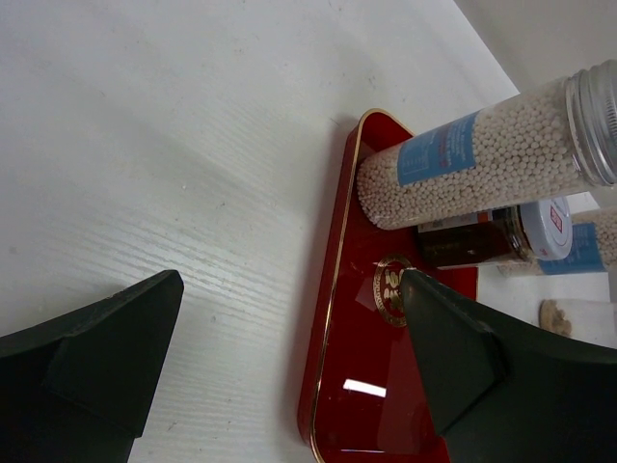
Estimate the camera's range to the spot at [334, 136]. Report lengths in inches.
10.7 in, roughly.
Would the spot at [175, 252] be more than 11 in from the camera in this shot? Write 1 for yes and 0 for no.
0
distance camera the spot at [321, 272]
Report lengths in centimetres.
24.3 cm or so.
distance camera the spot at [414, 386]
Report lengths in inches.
Roughly 11.1 in.
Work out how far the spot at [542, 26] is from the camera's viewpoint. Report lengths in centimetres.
Approximately 47.4 cm.
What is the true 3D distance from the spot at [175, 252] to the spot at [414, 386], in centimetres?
20.4 cm or so.
